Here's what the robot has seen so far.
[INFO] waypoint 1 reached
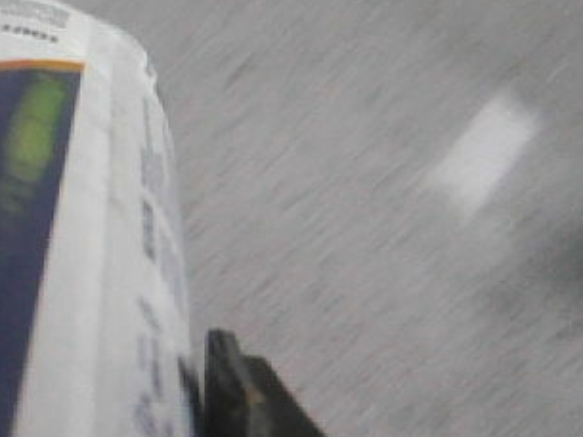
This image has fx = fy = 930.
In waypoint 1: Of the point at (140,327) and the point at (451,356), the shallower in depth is the point at (140,327).
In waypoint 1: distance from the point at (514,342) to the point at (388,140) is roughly 0.098 m
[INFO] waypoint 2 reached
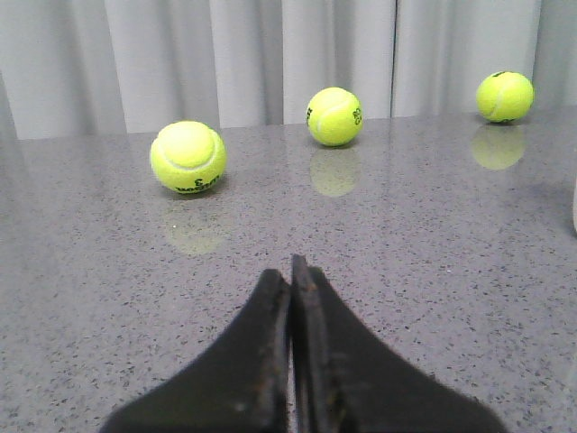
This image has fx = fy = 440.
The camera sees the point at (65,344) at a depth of 0.243 m.
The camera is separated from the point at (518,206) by 0.360 m.
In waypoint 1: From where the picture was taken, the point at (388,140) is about 0.409 m away.
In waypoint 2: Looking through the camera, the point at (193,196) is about 0.429 m away.
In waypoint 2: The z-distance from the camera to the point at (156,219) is 0.385 m.
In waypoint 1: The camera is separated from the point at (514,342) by 0.395 m.
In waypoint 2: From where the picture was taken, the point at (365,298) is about 0.263 m away.
